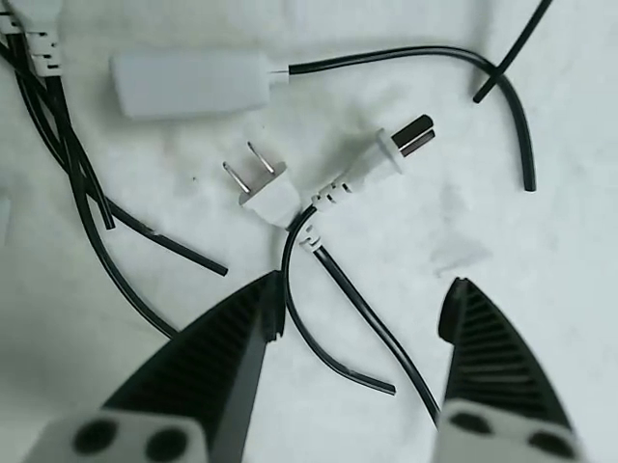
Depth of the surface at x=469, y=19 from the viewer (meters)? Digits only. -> 0.159
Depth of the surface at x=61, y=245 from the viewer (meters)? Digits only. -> 0.190
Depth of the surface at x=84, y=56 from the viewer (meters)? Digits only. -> 0.162
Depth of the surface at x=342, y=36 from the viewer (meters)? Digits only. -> 0.161
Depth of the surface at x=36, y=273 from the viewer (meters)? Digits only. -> 0.195
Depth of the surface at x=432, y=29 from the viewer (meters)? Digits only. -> 0.160
